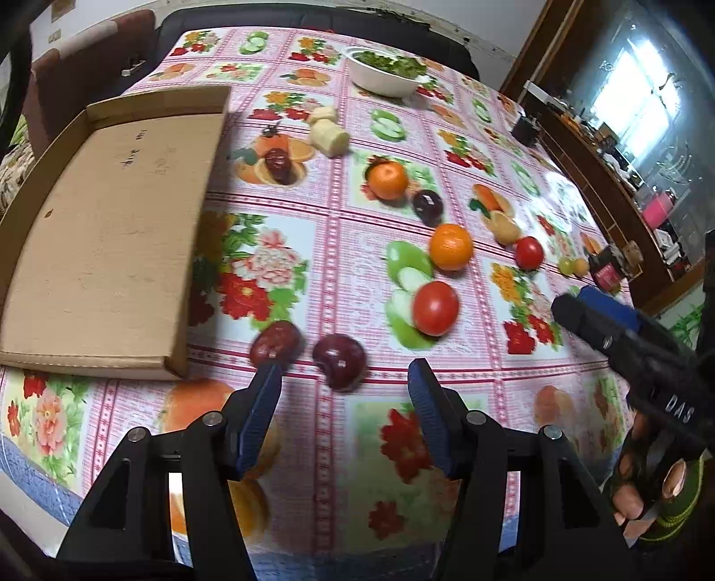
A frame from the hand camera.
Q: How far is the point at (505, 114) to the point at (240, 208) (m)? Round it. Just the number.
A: 0.68
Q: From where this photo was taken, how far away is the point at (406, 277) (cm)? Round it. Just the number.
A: 19
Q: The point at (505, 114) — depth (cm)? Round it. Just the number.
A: 49
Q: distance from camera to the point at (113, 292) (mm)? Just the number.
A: 130
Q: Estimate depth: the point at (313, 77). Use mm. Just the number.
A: 347
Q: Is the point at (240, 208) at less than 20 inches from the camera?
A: Yes.
